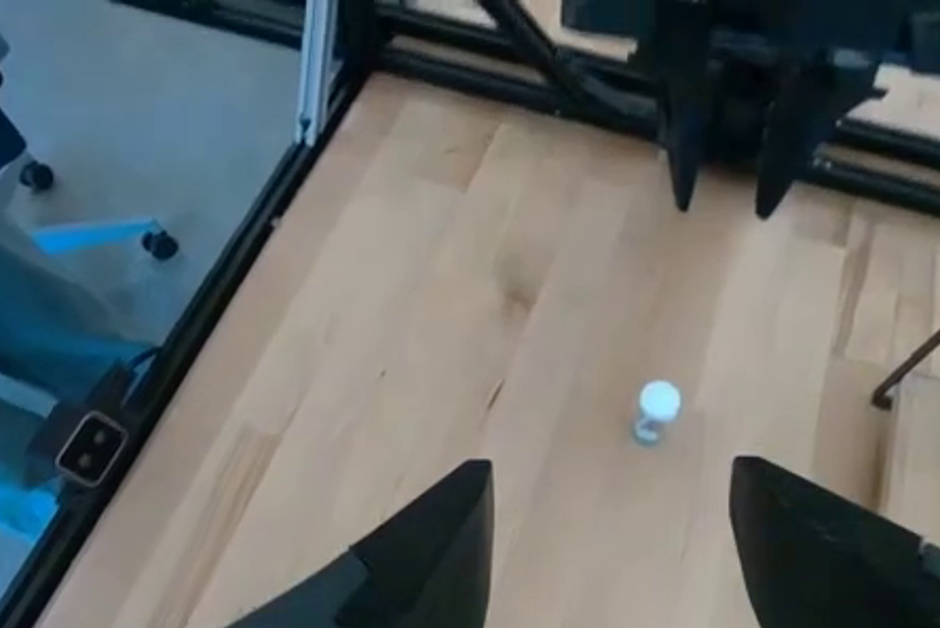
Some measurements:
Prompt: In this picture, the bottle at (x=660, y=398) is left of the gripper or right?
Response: Right.

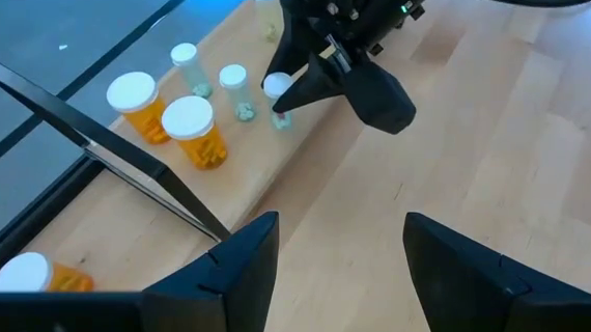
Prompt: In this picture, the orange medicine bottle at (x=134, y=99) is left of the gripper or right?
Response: Left.

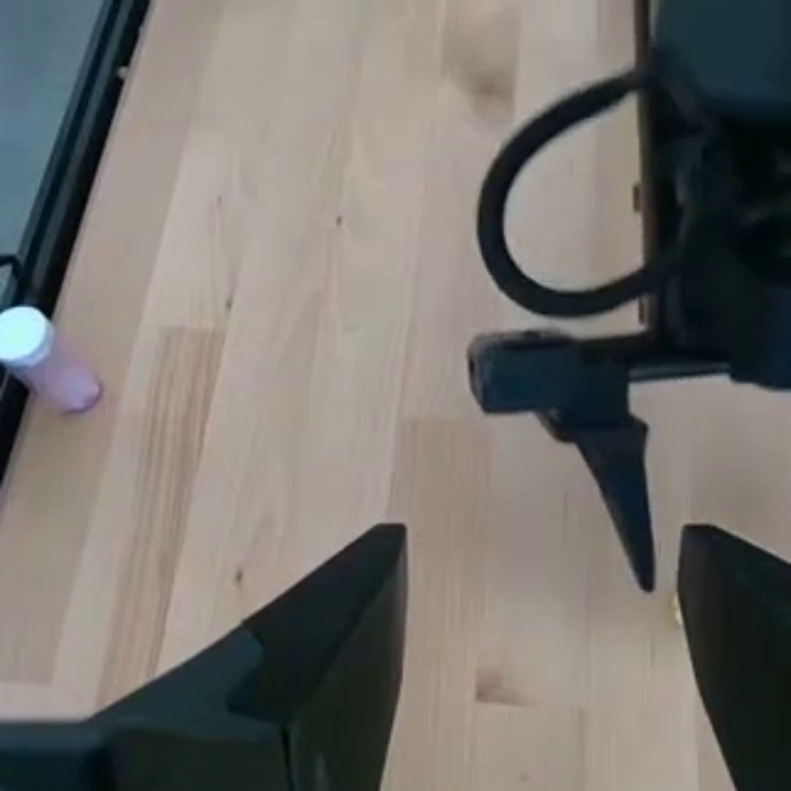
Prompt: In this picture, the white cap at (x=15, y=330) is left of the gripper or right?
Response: Left.

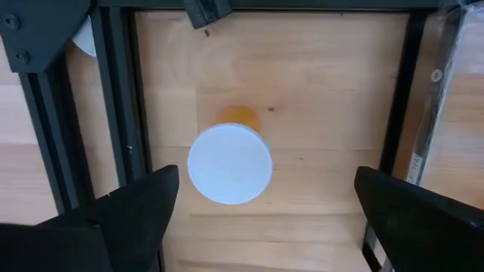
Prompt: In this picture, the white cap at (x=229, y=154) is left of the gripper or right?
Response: Left.

